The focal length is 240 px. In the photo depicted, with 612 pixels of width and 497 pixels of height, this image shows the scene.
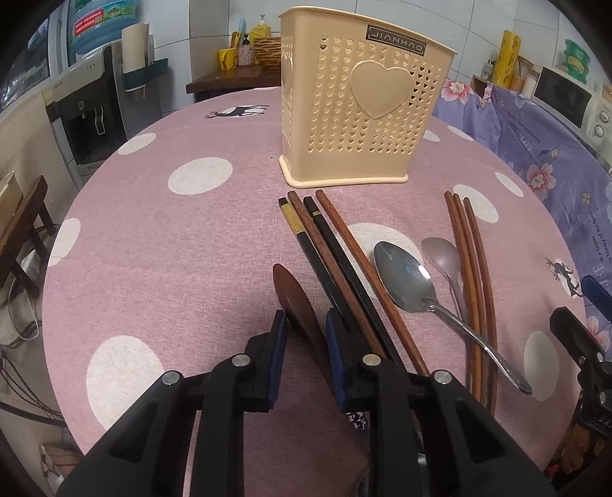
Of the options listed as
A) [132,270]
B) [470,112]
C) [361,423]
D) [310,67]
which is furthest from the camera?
[470,112]

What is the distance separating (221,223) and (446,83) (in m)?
0.893

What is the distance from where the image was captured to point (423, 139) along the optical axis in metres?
0.325

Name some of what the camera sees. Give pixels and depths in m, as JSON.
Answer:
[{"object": "smaller grey spoon", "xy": [444, 260], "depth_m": 0.164}, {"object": "steel spoon", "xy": [406, 279], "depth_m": 0.140}, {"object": "cream perforated utensil holder", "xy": [356, 114], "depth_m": 0.157}, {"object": "dark wooden spoon", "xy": [295, 298], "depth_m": 0.131}]

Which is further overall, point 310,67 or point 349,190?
point 349,190

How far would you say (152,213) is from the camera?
0.176 metres

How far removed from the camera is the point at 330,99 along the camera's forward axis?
143 millimetres

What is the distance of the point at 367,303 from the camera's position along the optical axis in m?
0.135

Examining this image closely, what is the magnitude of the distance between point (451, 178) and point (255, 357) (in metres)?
0.305

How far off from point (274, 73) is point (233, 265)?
0.775m

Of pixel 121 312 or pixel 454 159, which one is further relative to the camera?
pixel 454 159

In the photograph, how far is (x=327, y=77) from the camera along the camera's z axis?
4.99 inches

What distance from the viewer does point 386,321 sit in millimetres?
135

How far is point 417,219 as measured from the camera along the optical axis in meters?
0.195

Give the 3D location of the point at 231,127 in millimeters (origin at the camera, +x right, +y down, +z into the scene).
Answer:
(-107, -185, 288)

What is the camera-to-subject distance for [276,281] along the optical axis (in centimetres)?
14.0

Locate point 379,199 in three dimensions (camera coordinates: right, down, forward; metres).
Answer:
(0.067, -0.053, 0.205)

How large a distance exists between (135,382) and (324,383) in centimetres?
11.1
